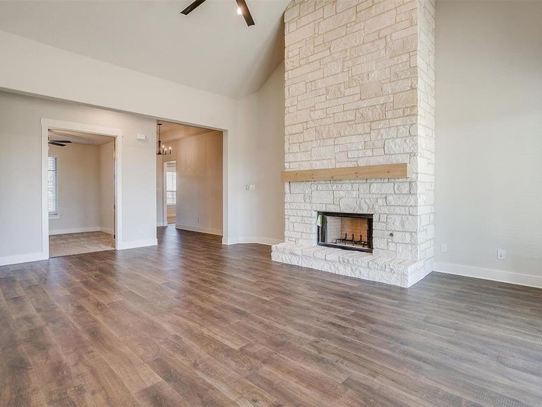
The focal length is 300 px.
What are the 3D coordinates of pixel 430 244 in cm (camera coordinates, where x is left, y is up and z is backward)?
(-224, -57, -427)

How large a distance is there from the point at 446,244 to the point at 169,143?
29.1 feet

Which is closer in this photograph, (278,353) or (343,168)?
(278,353)

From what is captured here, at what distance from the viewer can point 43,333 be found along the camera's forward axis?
2497 millimetres

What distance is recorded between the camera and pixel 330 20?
15.0ft

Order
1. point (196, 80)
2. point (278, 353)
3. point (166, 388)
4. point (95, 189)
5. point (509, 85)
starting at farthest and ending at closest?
point (95, 189) > point (196, 80) > point (509, 85) > point (278, 353) > point (166, 388)

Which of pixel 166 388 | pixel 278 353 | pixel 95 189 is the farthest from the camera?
pixel 95 189

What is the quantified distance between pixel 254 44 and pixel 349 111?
235cm

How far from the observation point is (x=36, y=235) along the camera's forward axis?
5206 mm

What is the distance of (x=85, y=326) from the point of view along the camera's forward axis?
8.56 feet

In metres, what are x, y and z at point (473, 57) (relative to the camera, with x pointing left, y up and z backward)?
(-2.67, 1.93, -4.01)

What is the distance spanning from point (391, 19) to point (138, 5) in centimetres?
337

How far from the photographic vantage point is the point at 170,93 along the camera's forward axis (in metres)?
5.58

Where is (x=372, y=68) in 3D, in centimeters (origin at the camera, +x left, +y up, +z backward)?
(-138, 183, -411)

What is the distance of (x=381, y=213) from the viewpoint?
4.11 meters

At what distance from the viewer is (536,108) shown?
359 cm

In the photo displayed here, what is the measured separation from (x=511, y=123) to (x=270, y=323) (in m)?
3.76

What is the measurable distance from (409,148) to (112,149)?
7.66m

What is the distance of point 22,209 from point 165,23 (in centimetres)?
385

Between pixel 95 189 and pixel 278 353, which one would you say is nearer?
pixel 278 353

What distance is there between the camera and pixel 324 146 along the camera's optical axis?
4.66m

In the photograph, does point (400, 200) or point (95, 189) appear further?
point (95, 189)

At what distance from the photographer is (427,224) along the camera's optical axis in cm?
413
